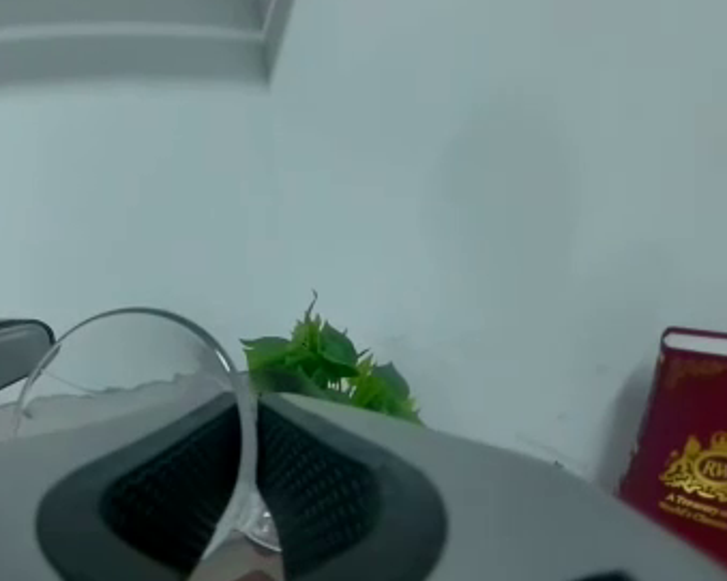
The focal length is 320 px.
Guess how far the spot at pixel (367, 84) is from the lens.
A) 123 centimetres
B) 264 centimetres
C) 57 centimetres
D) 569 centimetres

C) 57 centimetres

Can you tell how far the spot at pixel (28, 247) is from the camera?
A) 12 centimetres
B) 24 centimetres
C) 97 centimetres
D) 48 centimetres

D) 48 centimetres

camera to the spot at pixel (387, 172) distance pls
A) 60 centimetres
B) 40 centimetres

A) 60 centimetres

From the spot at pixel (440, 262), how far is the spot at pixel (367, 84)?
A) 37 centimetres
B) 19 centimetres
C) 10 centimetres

A) 37 centimetres

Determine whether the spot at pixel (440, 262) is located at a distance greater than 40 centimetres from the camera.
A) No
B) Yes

B) Yes

